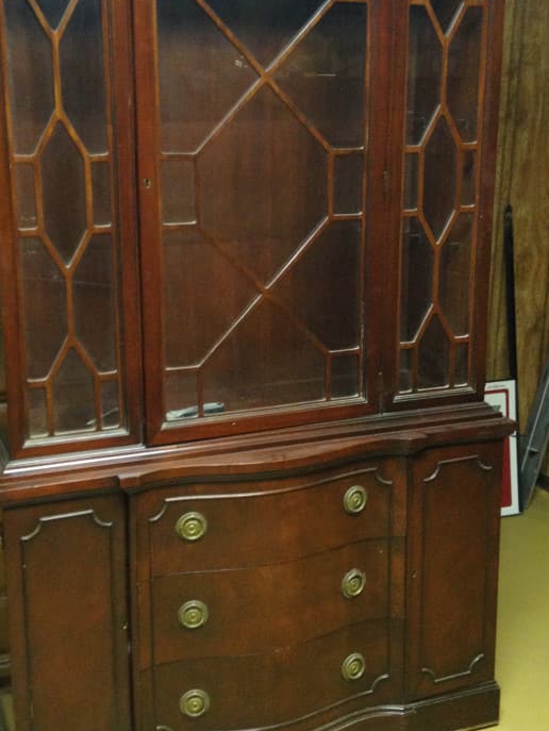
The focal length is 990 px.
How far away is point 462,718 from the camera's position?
8.07 ft

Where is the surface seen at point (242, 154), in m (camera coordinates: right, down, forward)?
(-0.07, -0.46, 2.16)

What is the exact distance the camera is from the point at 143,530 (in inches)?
81.1

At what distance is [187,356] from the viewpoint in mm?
2120

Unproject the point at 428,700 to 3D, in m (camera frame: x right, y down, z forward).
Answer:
(0.37, 0.81, 2.42)

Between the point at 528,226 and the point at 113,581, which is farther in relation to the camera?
the point at 528,226

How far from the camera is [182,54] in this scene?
6.59 feet

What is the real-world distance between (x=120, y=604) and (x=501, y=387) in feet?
6.55

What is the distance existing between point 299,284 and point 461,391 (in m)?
0.49

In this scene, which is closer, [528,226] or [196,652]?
[196,652]

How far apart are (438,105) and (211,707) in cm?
142

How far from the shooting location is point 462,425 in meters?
2.32

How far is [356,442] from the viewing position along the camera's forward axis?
7.19 ft

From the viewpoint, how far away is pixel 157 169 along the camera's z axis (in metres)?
1.96

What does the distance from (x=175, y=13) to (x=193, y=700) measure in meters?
1.45

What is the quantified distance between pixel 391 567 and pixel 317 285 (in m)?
0.68

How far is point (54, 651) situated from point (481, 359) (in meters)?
1.17

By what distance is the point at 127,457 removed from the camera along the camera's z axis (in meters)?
2.03

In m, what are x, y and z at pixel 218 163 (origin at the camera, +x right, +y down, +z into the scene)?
(-0.12, -0.44, 2.12)

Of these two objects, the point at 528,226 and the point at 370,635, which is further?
the point at 528,226

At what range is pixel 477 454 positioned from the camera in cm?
235
